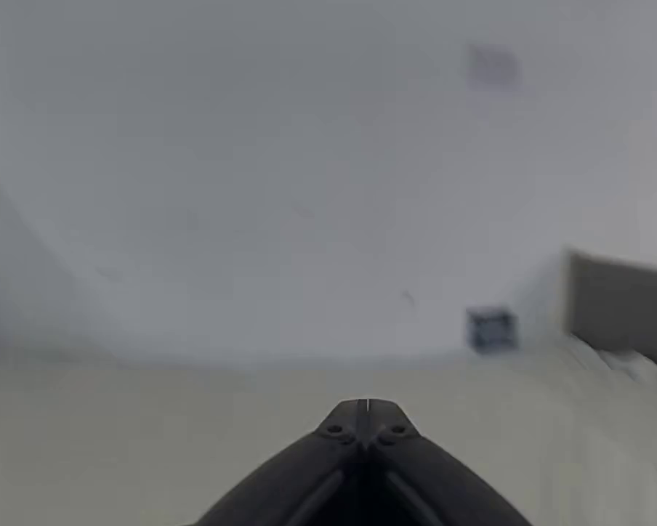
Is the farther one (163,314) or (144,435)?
(163,314)

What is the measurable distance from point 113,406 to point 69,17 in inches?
51.18

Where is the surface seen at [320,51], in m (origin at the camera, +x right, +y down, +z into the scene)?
(-0.037, -0.680, 1.218)

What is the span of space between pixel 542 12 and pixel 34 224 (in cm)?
203.9

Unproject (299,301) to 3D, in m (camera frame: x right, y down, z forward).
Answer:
(-0.093, 0.120, 1.288)

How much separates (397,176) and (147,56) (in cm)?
92.8

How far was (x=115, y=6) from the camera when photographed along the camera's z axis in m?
1.14

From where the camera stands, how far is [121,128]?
1.20m

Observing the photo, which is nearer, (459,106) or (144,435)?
(144,435)

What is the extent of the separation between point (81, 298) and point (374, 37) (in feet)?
4.30

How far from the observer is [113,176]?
1.21 m

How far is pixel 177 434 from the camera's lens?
2.773 feet

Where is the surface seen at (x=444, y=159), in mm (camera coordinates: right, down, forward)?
(379, -340, 1286)

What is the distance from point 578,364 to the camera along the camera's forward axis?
3.491 feet

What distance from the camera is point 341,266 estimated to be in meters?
1.29

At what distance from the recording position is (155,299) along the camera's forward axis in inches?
49.41

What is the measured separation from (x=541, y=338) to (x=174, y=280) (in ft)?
4.21

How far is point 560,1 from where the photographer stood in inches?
49.58

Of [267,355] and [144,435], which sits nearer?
[144,435]

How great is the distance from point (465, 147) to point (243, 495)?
1.37m

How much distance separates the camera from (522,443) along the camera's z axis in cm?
72.2
